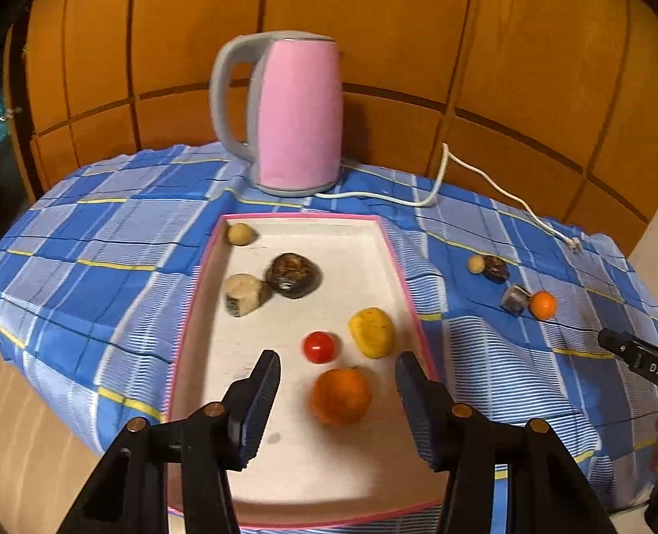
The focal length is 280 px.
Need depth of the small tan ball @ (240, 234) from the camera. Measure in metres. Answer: 0.304 metres
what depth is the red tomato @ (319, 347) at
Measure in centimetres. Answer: 20.2 centimetres
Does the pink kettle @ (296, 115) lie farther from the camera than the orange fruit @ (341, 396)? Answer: yep
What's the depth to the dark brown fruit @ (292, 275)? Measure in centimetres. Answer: 25.3 centimetres
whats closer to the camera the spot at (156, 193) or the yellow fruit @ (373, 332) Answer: the yellow fruit @ (373, 332)
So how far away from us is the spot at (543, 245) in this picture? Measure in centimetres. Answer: 41.6 centimetres
